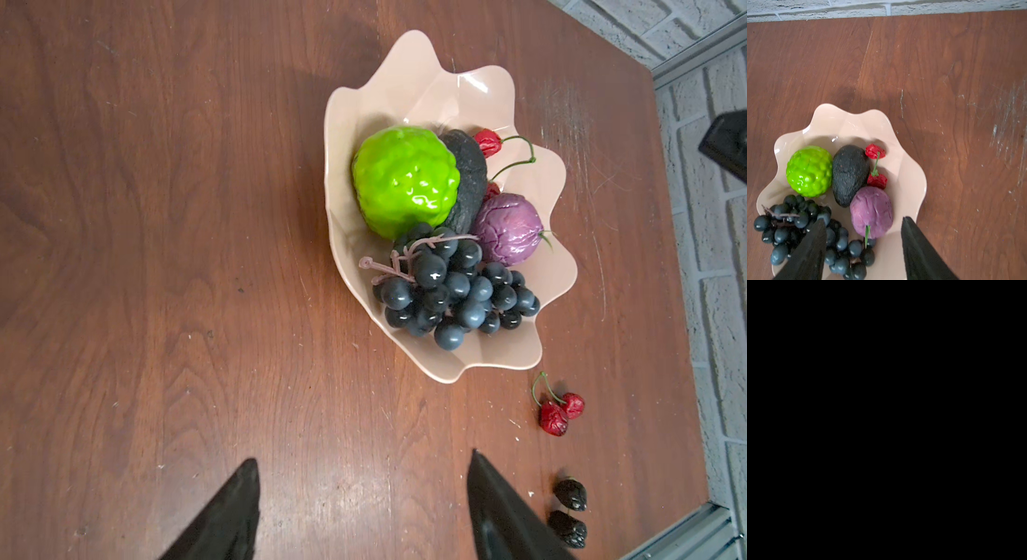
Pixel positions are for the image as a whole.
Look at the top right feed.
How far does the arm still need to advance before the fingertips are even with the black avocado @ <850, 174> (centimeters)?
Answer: ~11.6 cm
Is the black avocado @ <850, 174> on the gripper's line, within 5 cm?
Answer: No
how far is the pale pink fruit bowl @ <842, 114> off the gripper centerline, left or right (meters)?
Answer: 0.032 m left
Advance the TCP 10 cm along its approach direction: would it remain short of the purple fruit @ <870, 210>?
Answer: No
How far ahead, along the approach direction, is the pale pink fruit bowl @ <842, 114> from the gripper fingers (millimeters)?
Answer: ~179 mm
